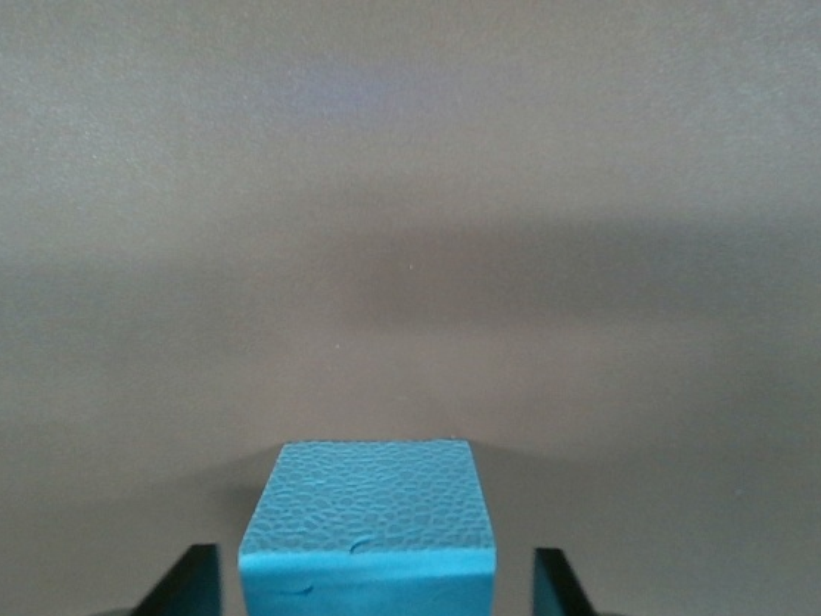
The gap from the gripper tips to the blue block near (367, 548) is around 36 millimeters.
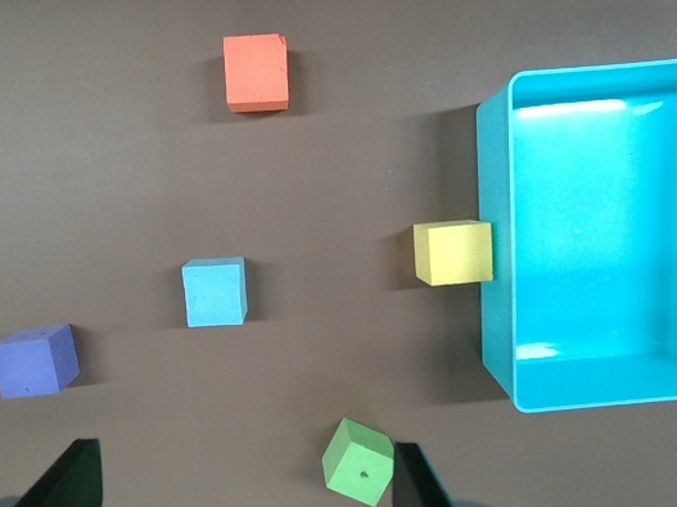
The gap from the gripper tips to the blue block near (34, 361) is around 434 millimeters.
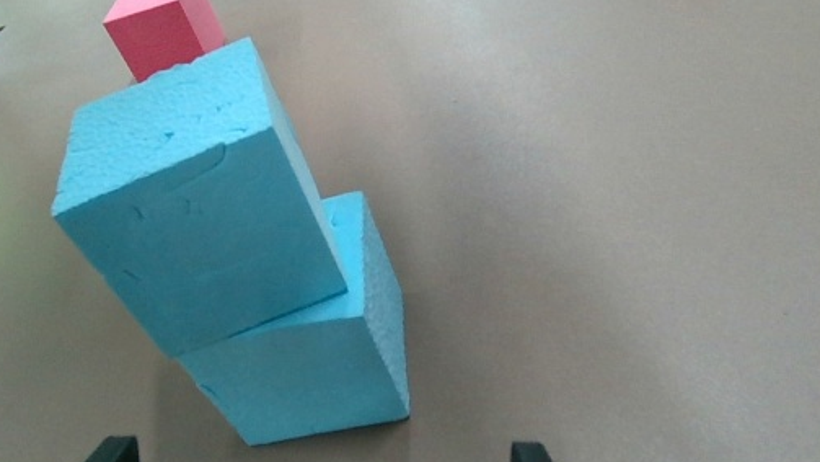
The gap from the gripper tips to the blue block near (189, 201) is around 75 millimeters.
